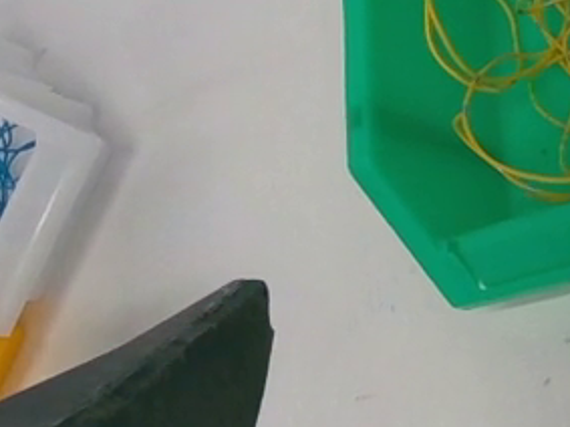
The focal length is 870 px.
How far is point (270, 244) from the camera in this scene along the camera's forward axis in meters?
0.417

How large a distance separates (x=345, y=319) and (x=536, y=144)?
114 millimetres

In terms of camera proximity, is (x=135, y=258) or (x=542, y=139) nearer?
(x=542, y=139)

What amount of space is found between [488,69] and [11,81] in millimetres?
282

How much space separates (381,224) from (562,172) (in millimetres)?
89

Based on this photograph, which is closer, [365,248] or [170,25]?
[365,248]

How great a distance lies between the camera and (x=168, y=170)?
1.589ft

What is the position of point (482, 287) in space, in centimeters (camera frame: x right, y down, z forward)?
(6.6, 2.5, 28.7)

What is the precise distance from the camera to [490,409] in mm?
313

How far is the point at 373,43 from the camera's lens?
0.289 metres

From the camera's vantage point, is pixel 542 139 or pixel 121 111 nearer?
pixel 542 139

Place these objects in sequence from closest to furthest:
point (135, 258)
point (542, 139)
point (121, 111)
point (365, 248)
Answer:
point (542, 139), point (365, 248), point (135, 258), point (121, 111)

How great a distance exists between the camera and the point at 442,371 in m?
0.332

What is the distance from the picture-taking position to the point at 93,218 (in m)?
0.525

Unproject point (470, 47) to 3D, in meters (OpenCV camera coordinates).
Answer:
(0.070, -0.063, 0.323)

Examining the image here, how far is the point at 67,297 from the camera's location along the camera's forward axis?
52.9 cm

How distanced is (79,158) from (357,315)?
0.637ft

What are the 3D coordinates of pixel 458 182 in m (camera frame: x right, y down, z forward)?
(0.061, -0.011, 0.306)

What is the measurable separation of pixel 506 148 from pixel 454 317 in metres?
0.069

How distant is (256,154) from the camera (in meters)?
0.436

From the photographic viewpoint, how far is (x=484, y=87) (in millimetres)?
311

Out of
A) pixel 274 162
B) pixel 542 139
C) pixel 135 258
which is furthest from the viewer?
pixel 135 258

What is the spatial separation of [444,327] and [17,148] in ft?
1.054
